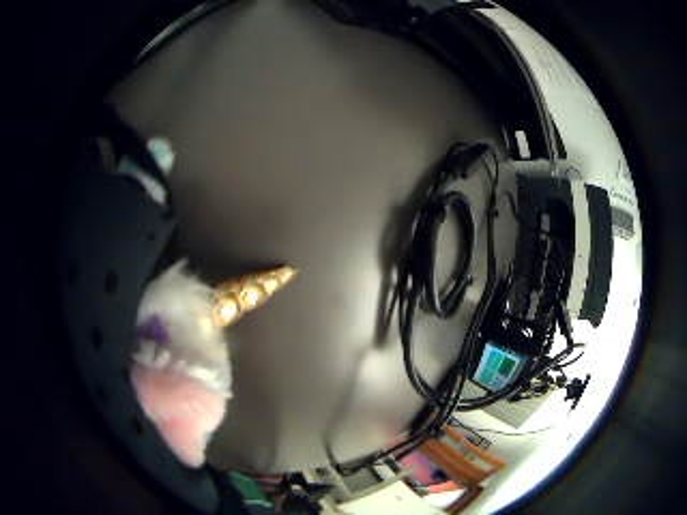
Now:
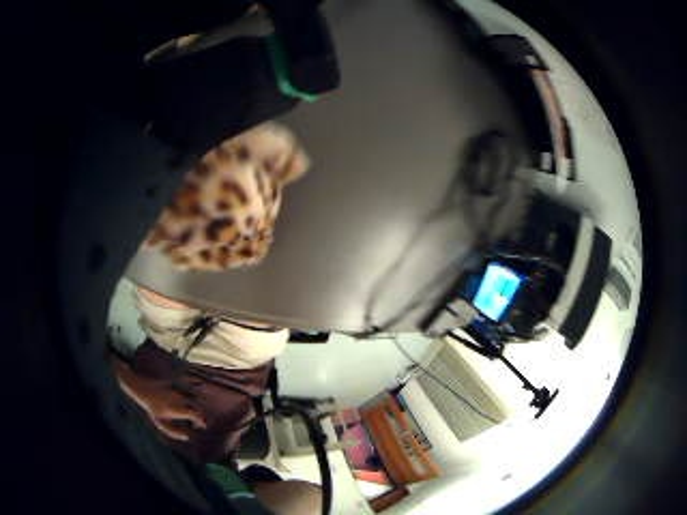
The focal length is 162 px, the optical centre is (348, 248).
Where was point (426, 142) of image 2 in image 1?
[273, 339]
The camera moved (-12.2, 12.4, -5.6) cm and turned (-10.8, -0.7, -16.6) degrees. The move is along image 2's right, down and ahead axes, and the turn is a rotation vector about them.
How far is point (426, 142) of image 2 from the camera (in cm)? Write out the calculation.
In image 1: (273, 339)
Lens distortion: too large to triangulate
Depth by eye ≈ 13.2 cm
